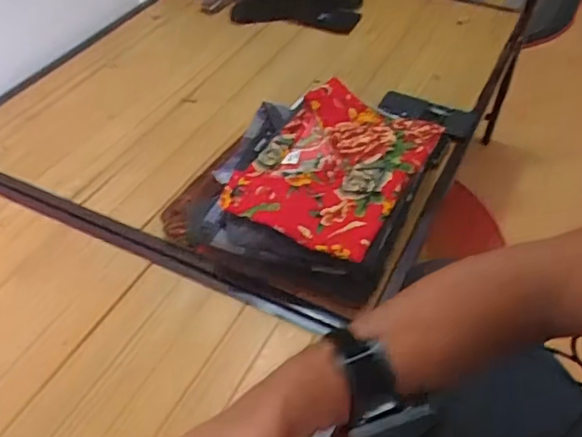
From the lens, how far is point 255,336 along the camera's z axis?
0.651 m

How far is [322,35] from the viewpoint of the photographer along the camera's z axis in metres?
1.147

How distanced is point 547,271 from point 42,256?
639 millimetres

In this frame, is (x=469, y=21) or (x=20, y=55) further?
(x=20, y=55)

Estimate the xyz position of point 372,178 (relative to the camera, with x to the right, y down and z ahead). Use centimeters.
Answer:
(11.0, -5.3, 72.7)

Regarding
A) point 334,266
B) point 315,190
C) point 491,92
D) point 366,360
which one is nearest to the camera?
point 366,360

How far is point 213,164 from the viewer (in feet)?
2.934

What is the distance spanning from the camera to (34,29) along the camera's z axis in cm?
150.2

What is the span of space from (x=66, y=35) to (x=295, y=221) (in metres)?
1.195

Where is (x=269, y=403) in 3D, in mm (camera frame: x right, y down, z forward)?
(-15, 127, 369)

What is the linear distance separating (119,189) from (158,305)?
1.089ft

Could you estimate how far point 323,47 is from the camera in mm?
1198

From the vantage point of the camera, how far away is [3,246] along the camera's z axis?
767 millimetres

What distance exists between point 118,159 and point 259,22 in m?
0.490

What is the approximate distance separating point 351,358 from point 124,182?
26.28 inches

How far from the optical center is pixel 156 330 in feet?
2.164

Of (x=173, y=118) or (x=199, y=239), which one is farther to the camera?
(x=173, y=118)

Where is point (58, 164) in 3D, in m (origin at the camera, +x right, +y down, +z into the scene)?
(-0.379, -0.088, 0.899)

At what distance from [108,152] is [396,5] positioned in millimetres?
868

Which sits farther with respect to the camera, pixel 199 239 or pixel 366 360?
pixel 199 239

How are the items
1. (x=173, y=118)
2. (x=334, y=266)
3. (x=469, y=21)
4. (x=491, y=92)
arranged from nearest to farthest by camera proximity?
(x=334, y=266)
(x=173, y=118)
(x=491, y=92)
(x=469, y=21)

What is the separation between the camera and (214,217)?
727 mm

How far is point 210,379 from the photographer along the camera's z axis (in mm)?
619
